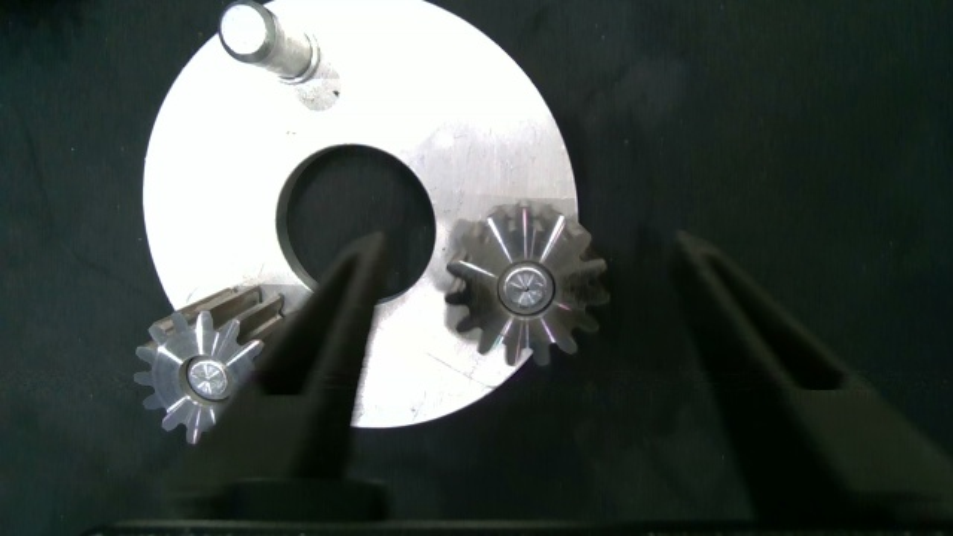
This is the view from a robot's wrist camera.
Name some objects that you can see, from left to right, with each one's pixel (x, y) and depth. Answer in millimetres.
1. silver metal gear: [198, 356], 134 mm
2. round metal plate: [417, 84], 141 mm
3. silver metal gear: [527, 274], 123 mm

